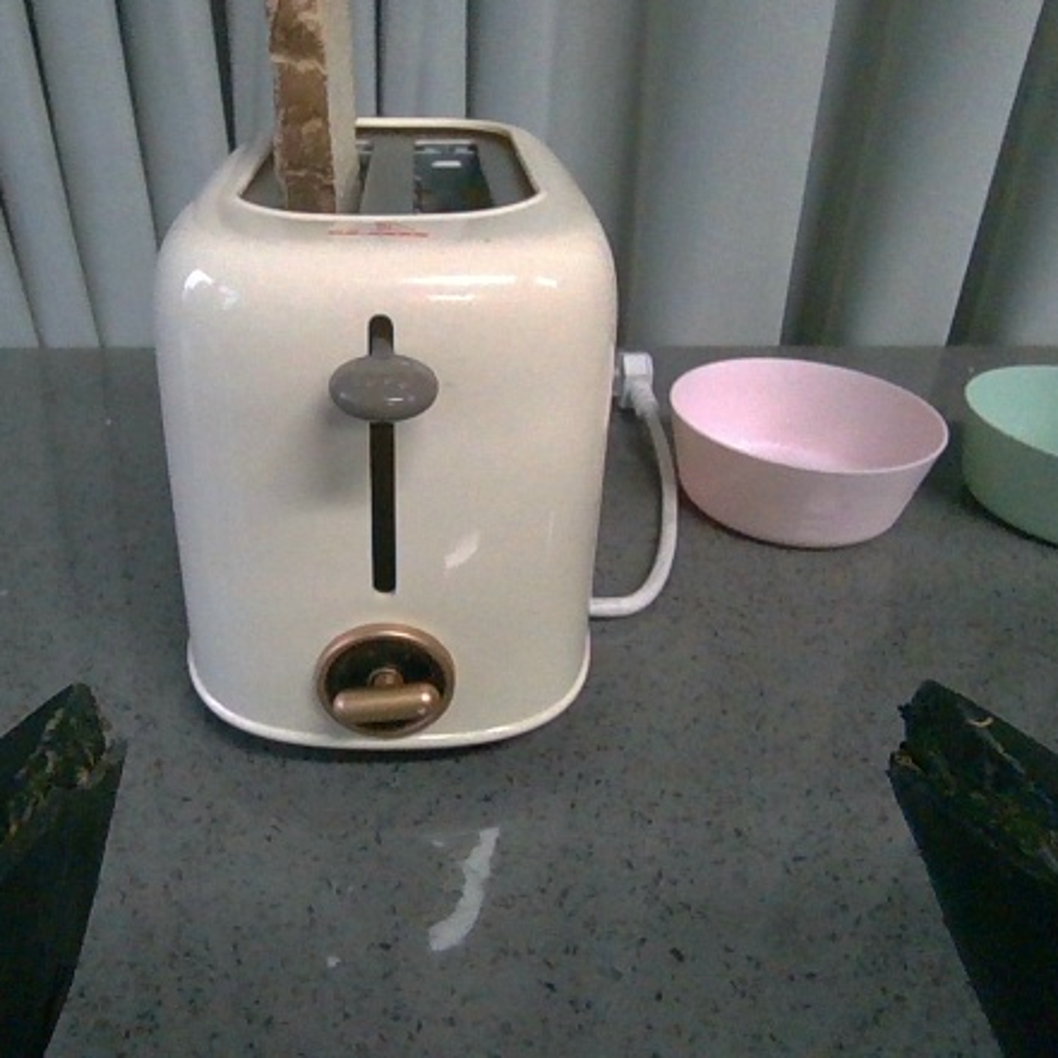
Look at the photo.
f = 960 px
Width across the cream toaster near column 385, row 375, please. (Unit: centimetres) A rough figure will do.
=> 12 centimetres.
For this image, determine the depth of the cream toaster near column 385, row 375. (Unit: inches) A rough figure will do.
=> 8 inches.
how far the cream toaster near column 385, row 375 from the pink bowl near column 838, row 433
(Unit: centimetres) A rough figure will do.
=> 34 centimetres.
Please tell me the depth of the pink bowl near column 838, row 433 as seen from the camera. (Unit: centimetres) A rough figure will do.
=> 47 centimetres.
